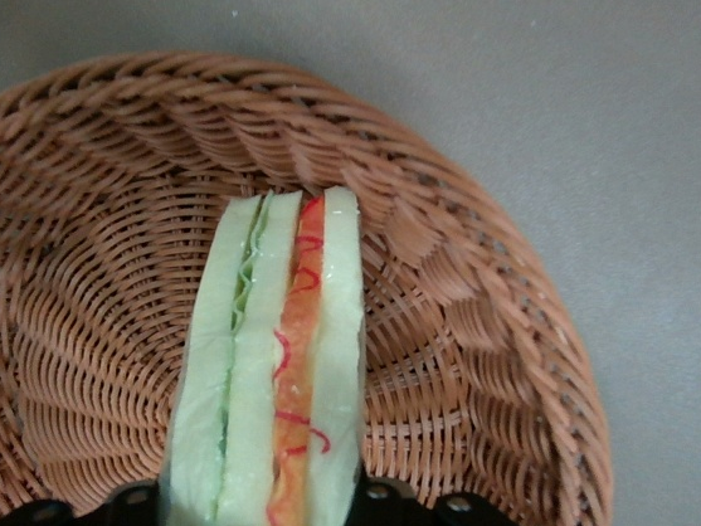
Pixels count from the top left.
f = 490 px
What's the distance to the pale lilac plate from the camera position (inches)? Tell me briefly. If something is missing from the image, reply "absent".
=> absent
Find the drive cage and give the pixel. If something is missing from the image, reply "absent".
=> absent
Which one is more distant from the lens: the sandwich or pixel [480, 397]? Use a full sentence. If something is missing from the image, reply "absent".
=> Checking the sandwich against pixel [480, 397], the farther from the camera turns out to be pixel [480, 397].
